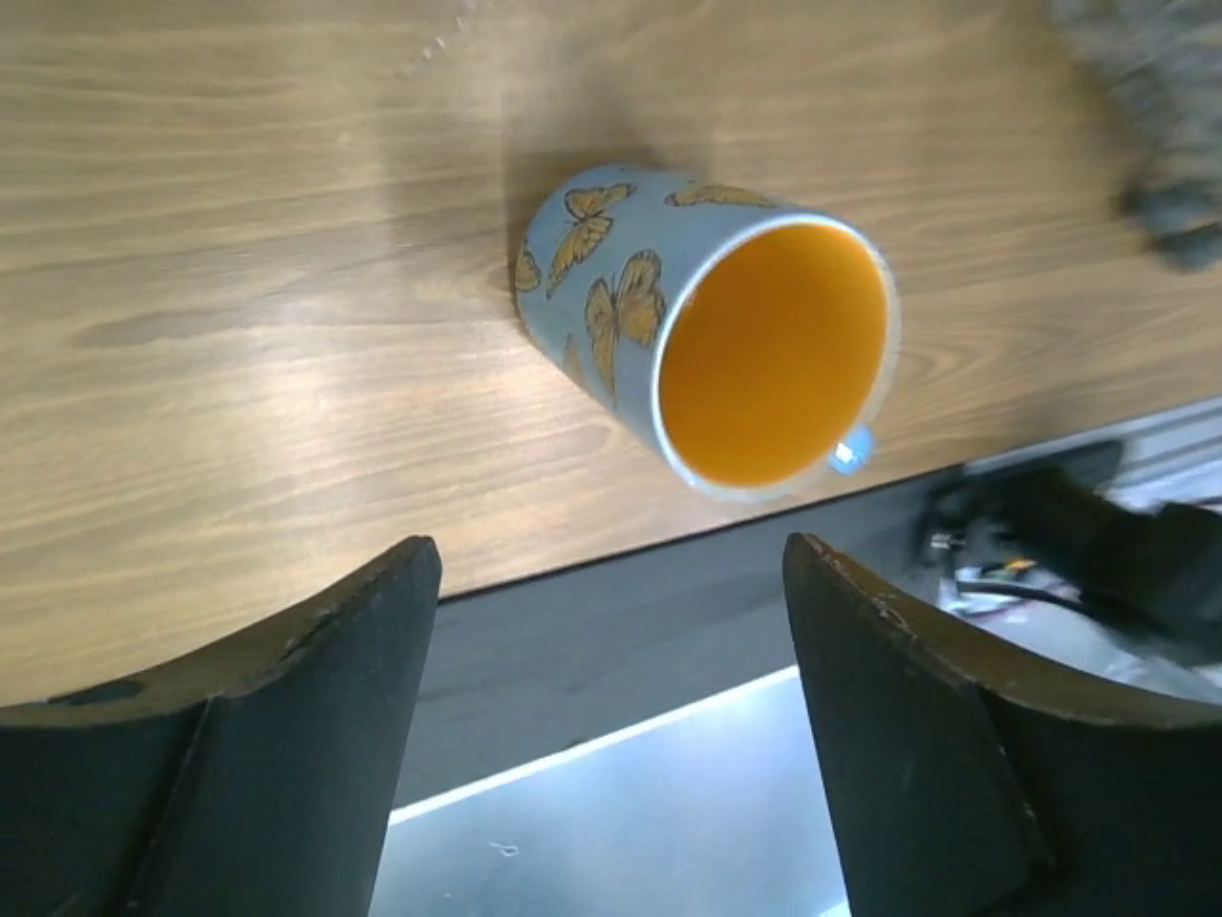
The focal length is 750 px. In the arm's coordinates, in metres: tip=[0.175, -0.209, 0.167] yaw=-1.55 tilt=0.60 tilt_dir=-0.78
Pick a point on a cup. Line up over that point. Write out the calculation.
Cup: at (728, 316)
Where the gripper would land: (421, 333)
Offset right in the picture: about 0.099 m
Offset up in the picture: about 0.008 m
Picture right, in the arm's axes = (cos(yaw), sin(yaw)) = (cos(-1.55), sin(-1.55)) = (0.021, -1.000)
Picture up, in the arm's axes = (-sin(yaw), cos(yaw)) = (1.000, 0.021)
Move = offset right * picture right + offset up * picture up = 0.099 * (0.021, -1.000) + 0.008 * (1.000, 0.021) = (0.010, -0.099) m
New position = tip + move = (0.175, -0.209) + (0.010, -0.099) = (0.185, -0.308) m
Distance to move = sqrt(0.010^2 + (-0.099)^2) = 0.100 m
Already lined up (within 0.02 m)? 0.100 >= 0.02, so no
